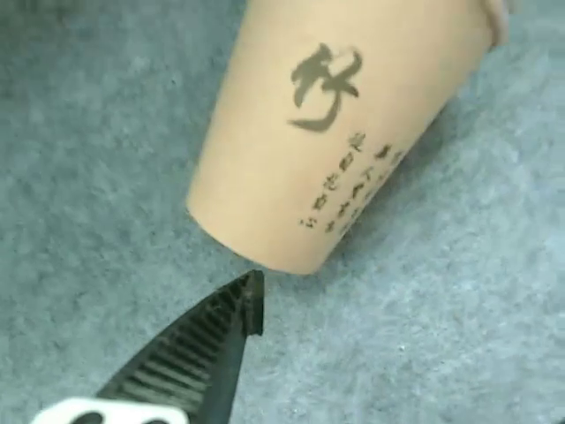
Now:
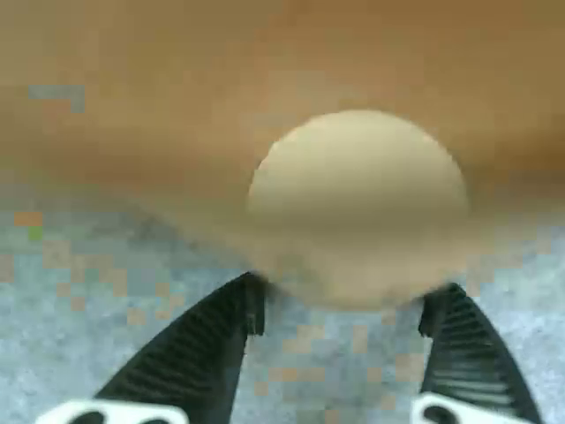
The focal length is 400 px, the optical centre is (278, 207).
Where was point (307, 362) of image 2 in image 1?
[273, 357]
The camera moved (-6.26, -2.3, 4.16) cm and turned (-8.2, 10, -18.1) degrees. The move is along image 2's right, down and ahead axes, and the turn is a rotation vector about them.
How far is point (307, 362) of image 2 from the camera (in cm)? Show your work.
Match in image 1: (273, 357)
Lens distortion: small
Without the rotation = (273, 357) rotated by (8.2, -10, 18.1) degrees = (168, 279)
Disparity in x = 168 − 307 = -139 px
Pixels from centre = 168 − 278 = -110 px
Depth = (focal length × move right − pixels from centre × move ahead) / disparity = (400 × (-6.26) − (-110) × 4.16) / (-139) = (-2504 − (-457.6)) / (-139) = -2046.4 / (-139) = 14.7 cm
